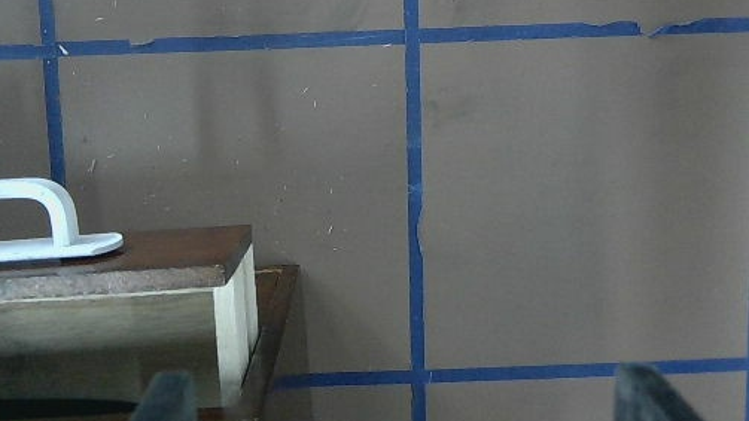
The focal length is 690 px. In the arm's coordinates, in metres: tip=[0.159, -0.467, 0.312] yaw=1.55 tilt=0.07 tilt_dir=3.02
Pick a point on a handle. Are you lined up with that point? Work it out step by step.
Handle: at (45, 192)
Going straight down, the gripper lands at: (367, 203)
Error right in the picture ~ -0.164 m
Error up in the picture ~ 0.026 m
Picture right, in the arm's axes = (cos(yaw), sin(yaw)) = (cos(1.55), sin(1.55)) = (0.021, 1.000)
Picture up, in the arm's axes = (-sin(yaw), cos(yaw)) = (-1.000, 0.021)
Move = error right * picture right + error up * picture up = -0.164 * (0.021, 1.000) + 0.026 * (-1.000, 0.021) = (-0.029, -0.163) m
Target = tip + move = (0.159, -0.467) + (-0.029, -0.163) = (0.130, -0.630) m
Length of the move = sqrt((-0.029)**2 + (-0.163)**2) = 0.166 m
Lined up (within 0.02 m)? 0.166 >= 0.02, so no
